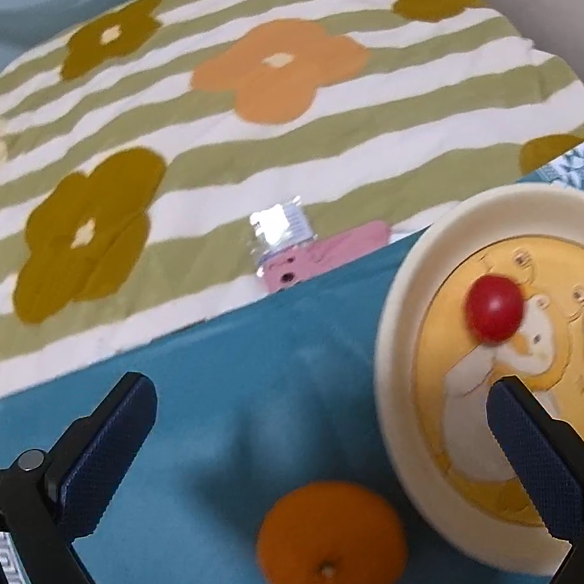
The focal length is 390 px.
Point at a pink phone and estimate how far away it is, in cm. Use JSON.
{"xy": [296, 264], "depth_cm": 42.0}
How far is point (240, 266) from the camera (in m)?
0.422
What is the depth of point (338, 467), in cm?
16.8
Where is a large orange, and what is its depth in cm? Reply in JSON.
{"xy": [331, 549], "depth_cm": 11.2}
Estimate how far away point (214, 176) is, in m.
0.488
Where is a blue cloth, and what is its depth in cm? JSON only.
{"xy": [268, 408], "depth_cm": 18.4}
